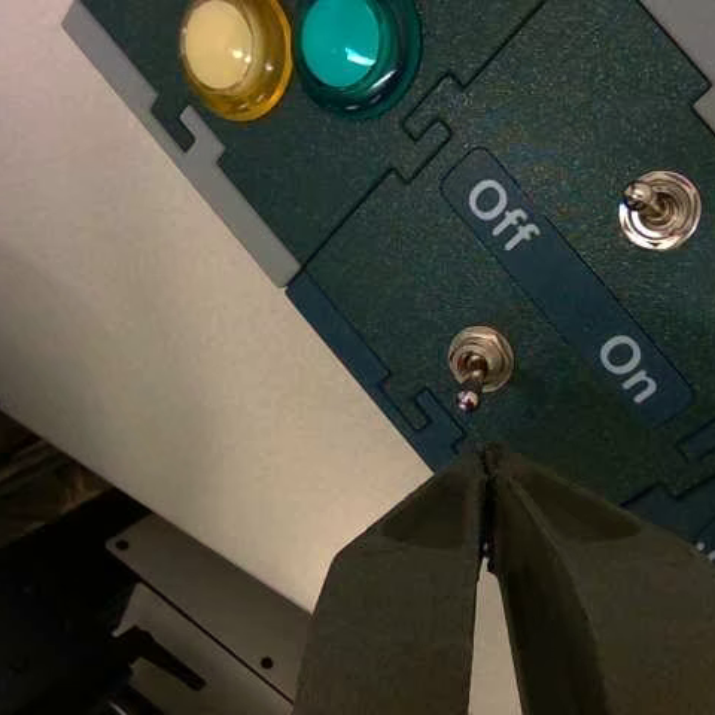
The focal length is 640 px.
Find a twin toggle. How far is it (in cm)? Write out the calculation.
Location: (656, 210)
Edges: (618, 204), (701, 216)
Apparent size = sqrt((701 - 618)^2 + (216 - 204)^2) = 84 px
Physical size: about 1.8 cm
Distance = focal length * physical size / apparent size = 640 * 1.8 / 84 = 13.7 cm
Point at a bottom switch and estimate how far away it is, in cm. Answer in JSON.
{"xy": [478, 364], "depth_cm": 16.3}
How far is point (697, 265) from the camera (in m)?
0.140
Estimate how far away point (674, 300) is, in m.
0.143
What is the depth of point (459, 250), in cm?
15.8
